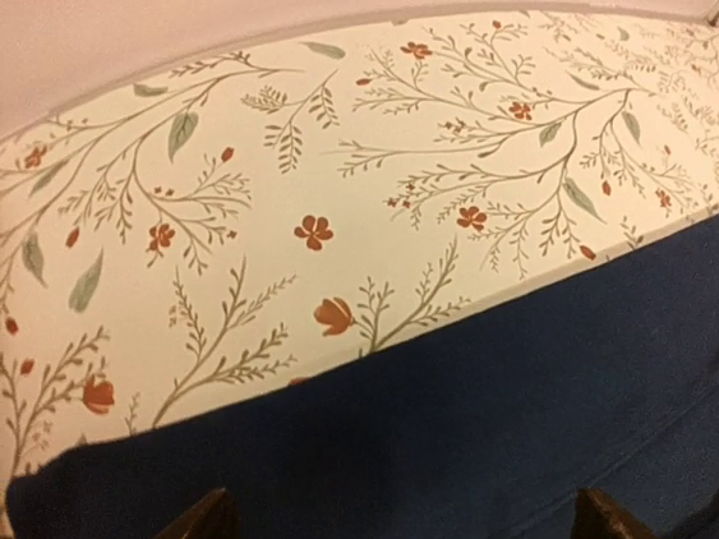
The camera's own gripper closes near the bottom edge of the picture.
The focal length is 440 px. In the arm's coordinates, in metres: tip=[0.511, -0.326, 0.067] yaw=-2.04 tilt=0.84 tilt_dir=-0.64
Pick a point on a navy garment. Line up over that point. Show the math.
Navy garment: at (410, 478)
Where the gripper would land: (376, 497)
Gap right in the picture ≈ 0.012 m
Gap up in the picture ≈ 0.006 m
Picture right, in the arm's axes = (cos(yaw), sin(yaw)) = (cos(-2.04), sin(-2.04)) = (-0.452, -0.892)
Picture up, in the arm's axes = (-sin(yaw), cos(yaw)) = (0.892, -0.452)
Move = gap right × picture right + gap up × picture up = 0.012 × (-0.452, -0.892) + 0.006 × (0.892, -0.452) = (0.000, -0.013) m
New position = tip + move = (0.511, -0.326) + (0.000, -0.013) = (0.511, -0.339) m
Distance to move = √(0.000² + (-0.013)²) = 0.013 m
Lined up to begin with (within 0.02 m)? 0.013 < 0.02, so yes
